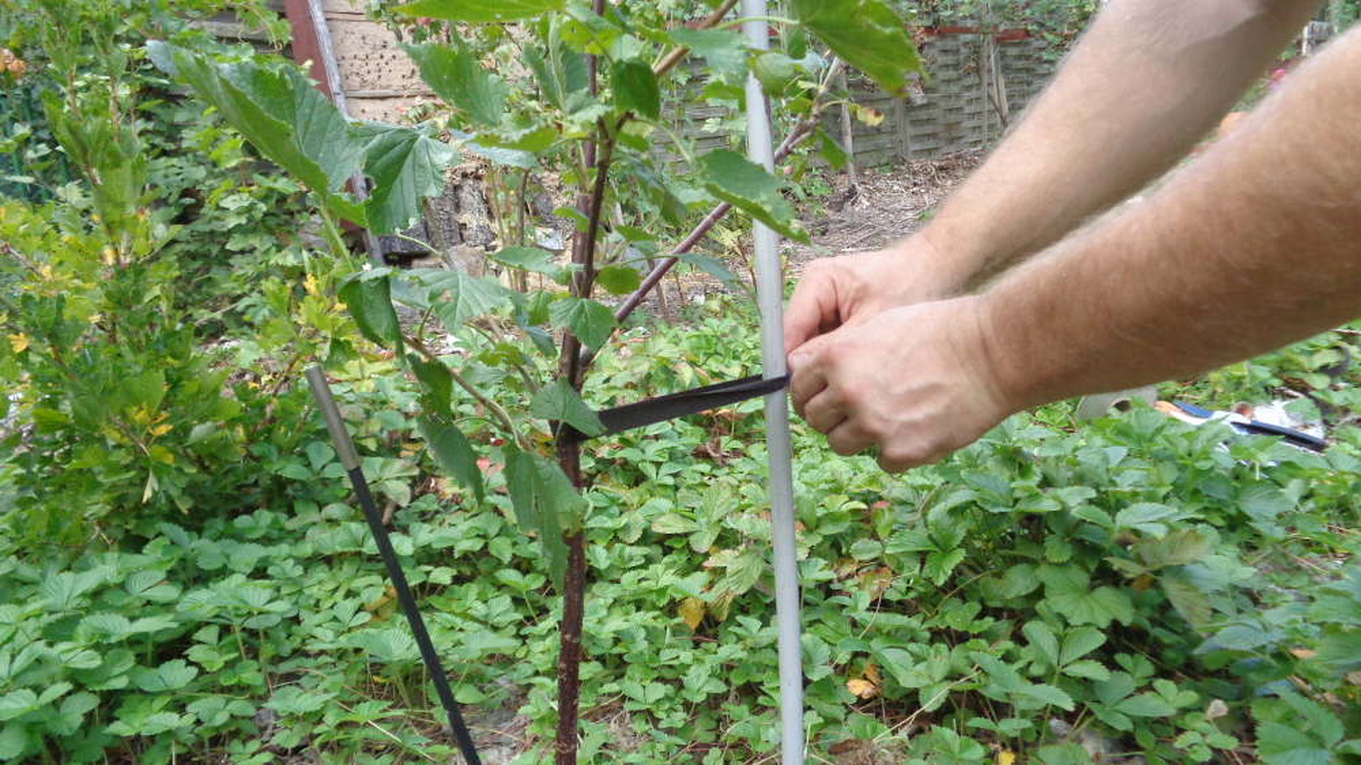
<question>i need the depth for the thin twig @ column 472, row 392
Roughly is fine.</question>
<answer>Estimated at 50 cm.</answer>
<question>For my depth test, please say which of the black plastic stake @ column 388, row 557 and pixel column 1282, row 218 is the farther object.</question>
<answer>It's the black plastic stake @ column 388, row 557.</answer>
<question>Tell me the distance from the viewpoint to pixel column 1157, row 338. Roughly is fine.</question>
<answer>I'd estimate 48 cm.</answer>
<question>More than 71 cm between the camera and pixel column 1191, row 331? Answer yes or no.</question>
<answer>no</answer>
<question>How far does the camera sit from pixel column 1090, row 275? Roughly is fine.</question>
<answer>That's 50 cm.</answer>
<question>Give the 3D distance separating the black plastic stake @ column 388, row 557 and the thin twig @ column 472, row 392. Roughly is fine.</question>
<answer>roughly 11 cm</answer>
